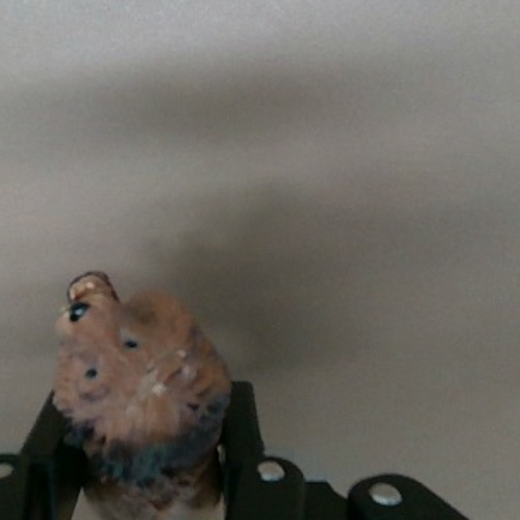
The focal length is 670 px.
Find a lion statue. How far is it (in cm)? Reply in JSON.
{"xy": [141, 409], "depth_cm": 12.0}
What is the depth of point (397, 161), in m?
0.25
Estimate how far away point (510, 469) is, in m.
0.27
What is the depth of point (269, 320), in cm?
26.2
